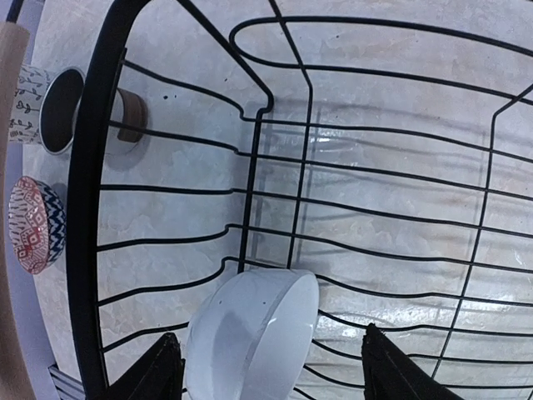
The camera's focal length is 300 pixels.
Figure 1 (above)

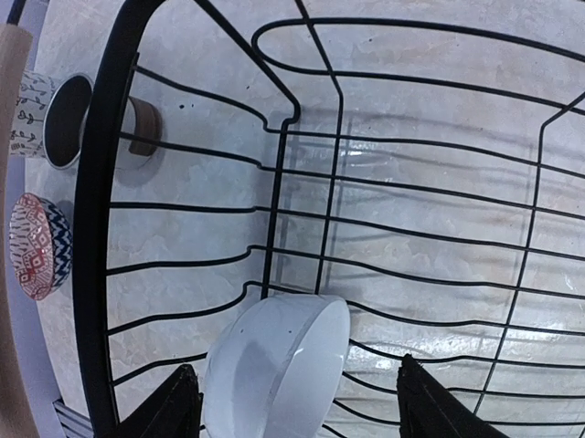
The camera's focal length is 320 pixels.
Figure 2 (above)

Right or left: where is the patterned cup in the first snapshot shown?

left

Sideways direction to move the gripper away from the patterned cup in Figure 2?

right

